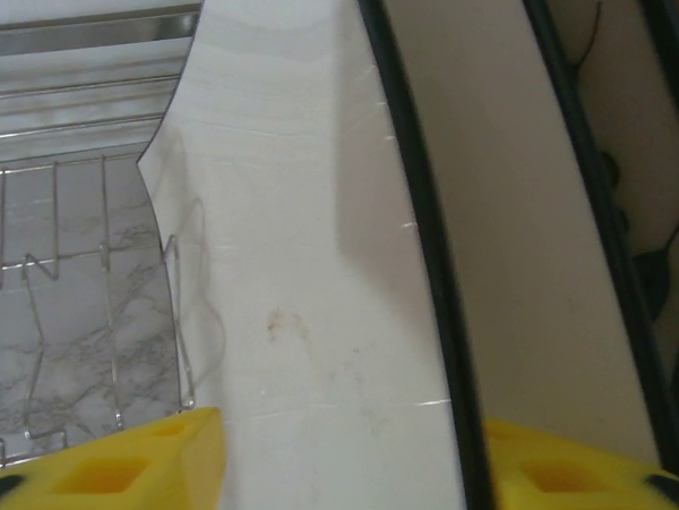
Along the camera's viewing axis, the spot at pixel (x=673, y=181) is 0.10 m out.
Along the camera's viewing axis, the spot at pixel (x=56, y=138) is 0.28 m out.
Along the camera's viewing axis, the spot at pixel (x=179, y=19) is 0.21 m out.
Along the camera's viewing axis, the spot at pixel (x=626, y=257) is 0.08 m out.
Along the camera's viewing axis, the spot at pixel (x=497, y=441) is 0.08 m out.
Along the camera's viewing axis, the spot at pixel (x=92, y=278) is 0.28 m out.
